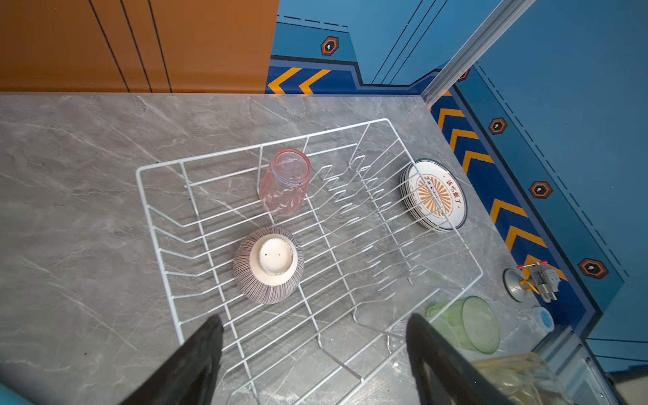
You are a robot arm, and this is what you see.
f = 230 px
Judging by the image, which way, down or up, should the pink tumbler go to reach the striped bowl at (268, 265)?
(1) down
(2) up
(1)
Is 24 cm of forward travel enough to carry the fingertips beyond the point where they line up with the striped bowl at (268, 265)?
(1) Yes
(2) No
(1)
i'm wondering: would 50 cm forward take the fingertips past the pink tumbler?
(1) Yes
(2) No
(1)
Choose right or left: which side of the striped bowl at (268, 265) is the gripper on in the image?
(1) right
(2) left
(1)
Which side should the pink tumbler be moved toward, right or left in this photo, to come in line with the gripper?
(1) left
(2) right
(2)
